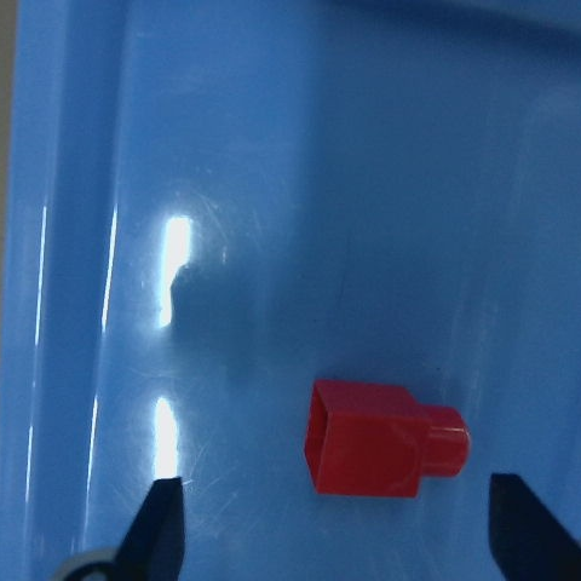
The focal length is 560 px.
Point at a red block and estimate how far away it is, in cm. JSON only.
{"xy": [374, 441], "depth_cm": 20.9}
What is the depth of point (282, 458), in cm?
24.4
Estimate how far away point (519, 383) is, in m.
0.248
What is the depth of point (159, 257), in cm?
22.8
